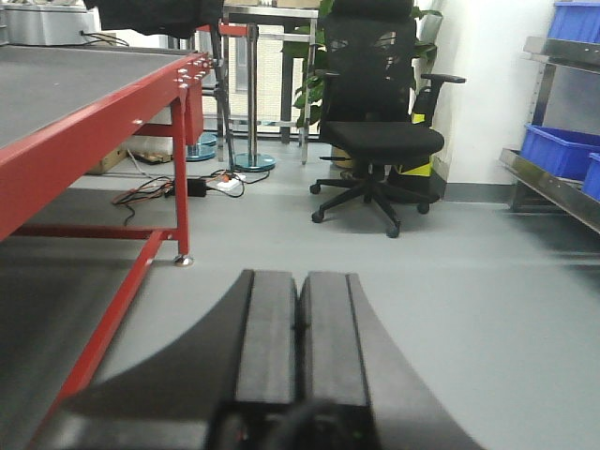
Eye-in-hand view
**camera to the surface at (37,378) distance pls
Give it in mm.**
1275

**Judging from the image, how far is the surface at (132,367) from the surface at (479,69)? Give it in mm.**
2566

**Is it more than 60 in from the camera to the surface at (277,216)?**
Yep

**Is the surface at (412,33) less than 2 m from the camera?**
Nope

